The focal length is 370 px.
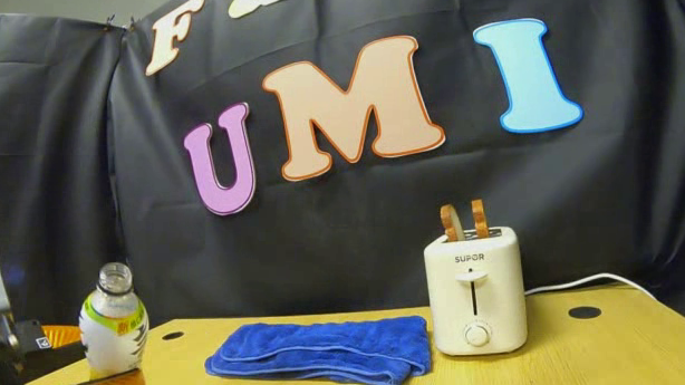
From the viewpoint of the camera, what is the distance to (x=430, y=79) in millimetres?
756

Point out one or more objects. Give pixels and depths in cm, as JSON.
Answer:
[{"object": "folded blue towel", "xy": [322, 353], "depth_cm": 45.4}, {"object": "white toaster", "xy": [475, 304], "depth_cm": 39.8}]

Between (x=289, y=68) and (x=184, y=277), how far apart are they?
0.799 meters

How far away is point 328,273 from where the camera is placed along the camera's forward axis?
859mm

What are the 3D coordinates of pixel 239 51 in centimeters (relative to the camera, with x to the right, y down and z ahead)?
(-32.9, -51.5, 101.5)

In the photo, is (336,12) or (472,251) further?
(336,12)

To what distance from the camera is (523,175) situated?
643 millimetres

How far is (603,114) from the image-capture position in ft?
1.745

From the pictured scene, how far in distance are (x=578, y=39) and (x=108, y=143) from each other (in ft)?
5.344

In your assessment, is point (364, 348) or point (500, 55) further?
point (500, 55)

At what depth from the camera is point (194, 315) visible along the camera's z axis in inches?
41.79

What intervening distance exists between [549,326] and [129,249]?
1.400 metres

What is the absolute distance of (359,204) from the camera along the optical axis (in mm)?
824

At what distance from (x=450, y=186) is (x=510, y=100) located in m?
0.248

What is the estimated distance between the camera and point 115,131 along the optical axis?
4.070ft

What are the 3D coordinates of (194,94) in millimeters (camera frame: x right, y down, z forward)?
(-496, -394, 1091)

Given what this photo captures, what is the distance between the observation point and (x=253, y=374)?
0.453 m

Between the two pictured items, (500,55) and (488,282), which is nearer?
(488,282)
